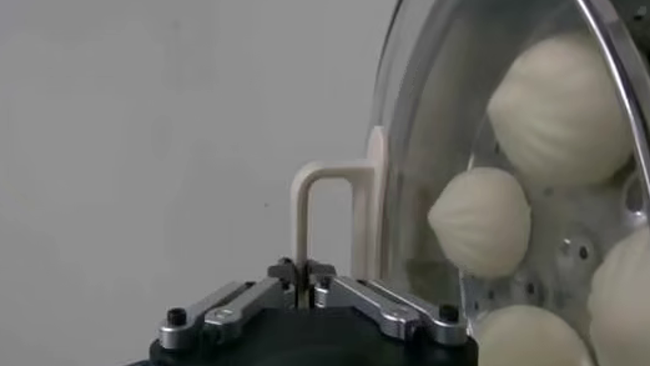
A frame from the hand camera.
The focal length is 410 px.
For this image, determine the depth of the steamed baozi at pixel (478, 216). Answer: I'd say 26.7 cm.
How much is the width of the steamed baozi at pixel (478, 216)? Answer: 6.3 cm, roughly.
